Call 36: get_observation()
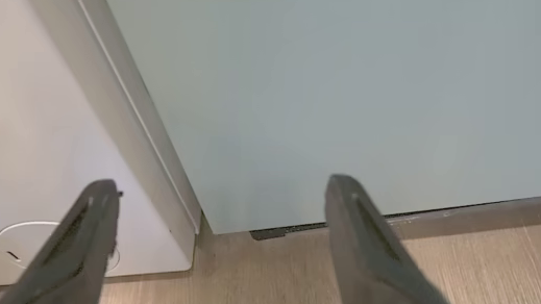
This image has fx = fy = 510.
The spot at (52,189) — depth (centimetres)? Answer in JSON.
{"value_cm": 37.9}
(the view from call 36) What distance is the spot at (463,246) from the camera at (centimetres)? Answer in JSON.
{"value_cm": 50.6}
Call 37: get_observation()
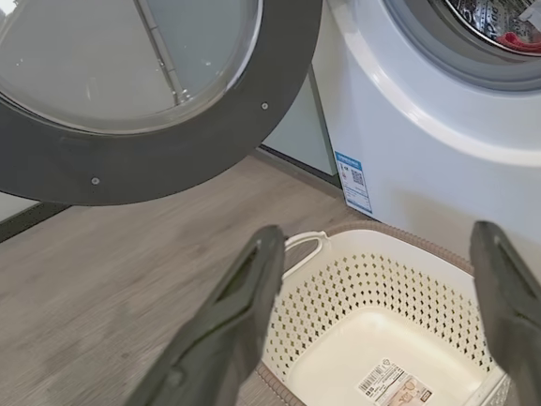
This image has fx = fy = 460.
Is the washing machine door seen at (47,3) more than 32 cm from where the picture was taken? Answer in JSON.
{"value": true}
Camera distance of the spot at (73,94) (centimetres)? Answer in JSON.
{"value_cm": 48.8}
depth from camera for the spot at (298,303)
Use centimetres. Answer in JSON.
{"value_cm": 60.8}
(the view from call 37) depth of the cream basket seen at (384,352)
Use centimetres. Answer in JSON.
{"value_cm": 59.3}
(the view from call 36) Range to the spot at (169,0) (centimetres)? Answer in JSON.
{"value_cm": 25.8}
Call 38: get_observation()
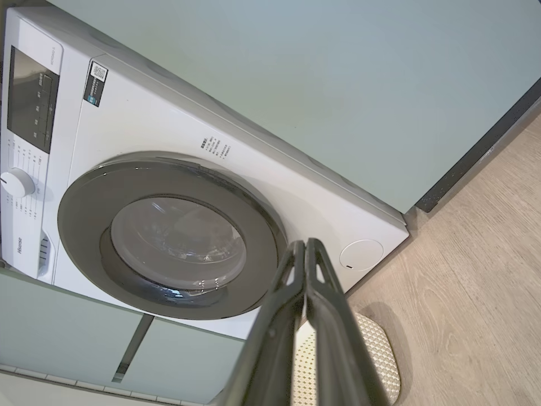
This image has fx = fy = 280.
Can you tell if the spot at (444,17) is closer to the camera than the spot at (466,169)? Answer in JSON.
{"value": true}
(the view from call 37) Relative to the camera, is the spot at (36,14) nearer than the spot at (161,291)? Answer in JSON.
{"value": true}
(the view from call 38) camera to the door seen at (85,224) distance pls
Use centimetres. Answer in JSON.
{"value_cm": 61.7}
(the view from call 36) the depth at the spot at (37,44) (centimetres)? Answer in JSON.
{"value_cm": 26.8}
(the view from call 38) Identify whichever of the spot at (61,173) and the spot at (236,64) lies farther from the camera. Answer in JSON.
{"value": "spot at (61,173)"}
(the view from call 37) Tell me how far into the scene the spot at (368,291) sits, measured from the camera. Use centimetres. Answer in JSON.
{"value_cm": 64.3}
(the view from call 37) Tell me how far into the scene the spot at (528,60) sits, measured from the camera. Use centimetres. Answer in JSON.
{"value_cm": 40.9}
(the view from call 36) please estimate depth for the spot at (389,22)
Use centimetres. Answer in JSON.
{"value_cm": 28.2}
